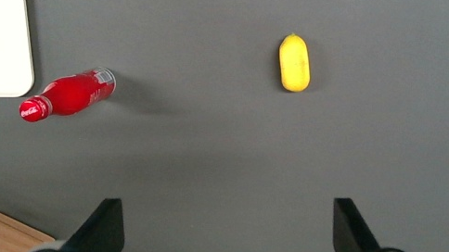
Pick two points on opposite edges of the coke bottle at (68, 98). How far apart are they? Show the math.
Real size ≈ 5.0 cm
Opposite edges: (63, 78), (72, 114)
Size in pixels = √((72 - 63)² + (114 - 78)²) = 37 px
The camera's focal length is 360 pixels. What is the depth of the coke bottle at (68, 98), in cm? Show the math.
Depth = focal length × real size / size in pixels = 360 × 5.0 / 37 = 48.6 cm
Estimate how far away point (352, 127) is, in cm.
59.4
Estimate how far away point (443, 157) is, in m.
0.602
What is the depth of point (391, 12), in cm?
56.2
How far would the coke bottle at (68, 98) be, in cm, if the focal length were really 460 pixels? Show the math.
Depth = focal length × real size / size in pixels = 460 × 5.0 / 37 = 62.2 cm
